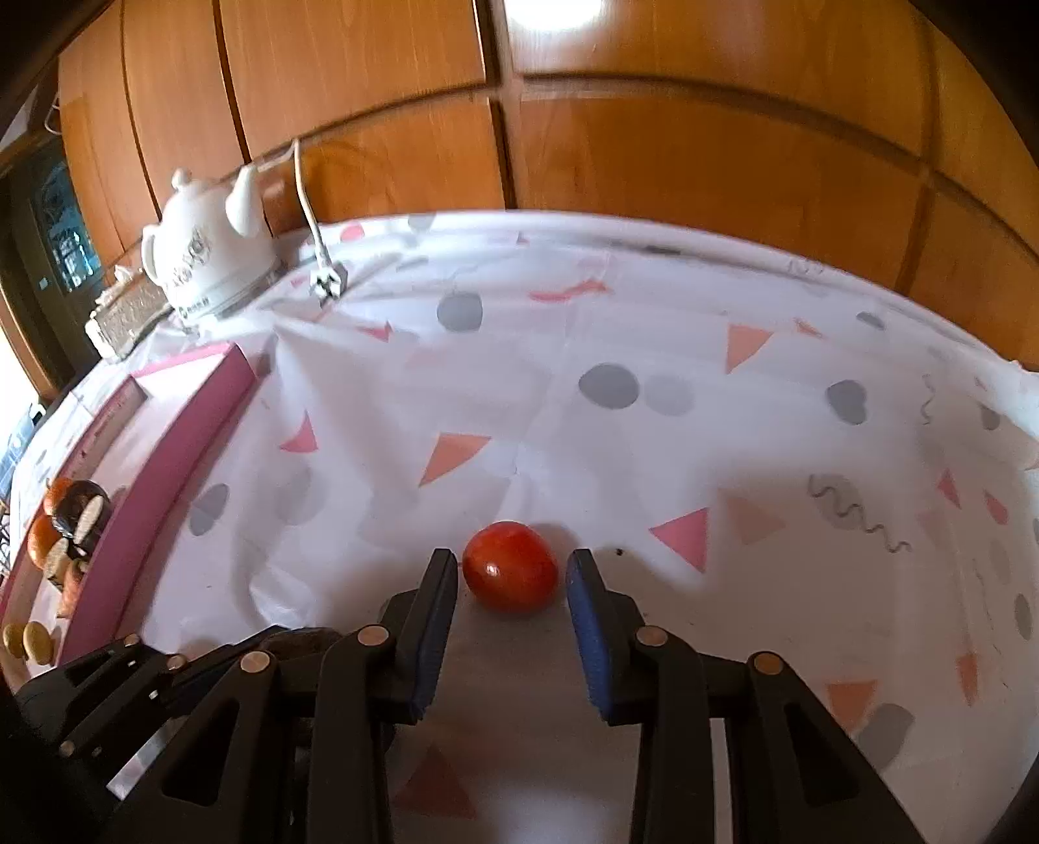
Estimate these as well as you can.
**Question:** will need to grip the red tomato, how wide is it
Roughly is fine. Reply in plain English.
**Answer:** Somewhere near 1in.

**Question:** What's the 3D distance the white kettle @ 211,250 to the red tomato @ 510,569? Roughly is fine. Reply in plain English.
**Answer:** About 17in apart.

